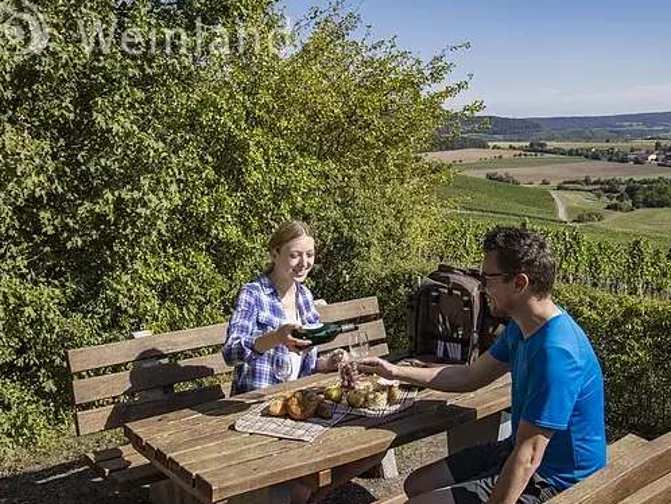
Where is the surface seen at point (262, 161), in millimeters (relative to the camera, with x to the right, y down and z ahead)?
(-649, -805, 6347)

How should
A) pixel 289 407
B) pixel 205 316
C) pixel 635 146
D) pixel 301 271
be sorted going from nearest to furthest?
pixel 289 407
pixel 301 271
pixel 205 316
pixel 635 146

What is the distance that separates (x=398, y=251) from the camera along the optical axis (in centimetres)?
796

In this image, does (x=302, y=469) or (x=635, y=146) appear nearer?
(x=302, y=469)

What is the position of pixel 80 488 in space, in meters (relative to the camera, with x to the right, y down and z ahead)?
(-1.63, 1.51, 4.66)

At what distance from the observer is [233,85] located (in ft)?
21.6

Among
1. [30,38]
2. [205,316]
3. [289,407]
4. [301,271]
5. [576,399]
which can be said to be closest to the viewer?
[576,399]

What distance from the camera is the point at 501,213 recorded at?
116 feet

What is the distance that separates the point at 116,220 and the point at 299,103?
269cm

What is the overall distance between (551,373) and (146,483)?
1987 mm

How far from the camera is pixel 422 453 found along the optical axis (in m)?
5.15

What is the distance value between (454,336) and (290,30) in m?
5.79

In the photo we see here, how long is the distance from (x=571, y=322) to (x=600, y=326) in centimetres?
310

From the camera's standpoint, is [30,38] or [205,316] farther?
[205,316]

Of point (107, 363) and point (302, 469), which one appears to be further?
point (107, 363)

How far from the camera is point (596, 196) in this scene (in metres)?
44.2

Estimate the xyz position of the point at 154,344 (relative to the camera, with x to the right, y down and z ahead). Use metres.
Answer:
(-1.00, 0.51, 4.00)

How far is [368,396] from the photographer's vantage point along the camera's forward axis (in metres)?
3.11

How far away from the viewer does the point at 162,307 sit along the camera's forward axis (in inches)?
229

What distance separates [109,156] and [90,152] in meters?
0.15

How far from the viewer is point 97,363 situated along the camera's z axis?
148 inches

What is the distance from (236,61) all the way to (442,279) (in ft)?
12.2

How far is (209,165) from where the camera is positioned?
20.3 ft
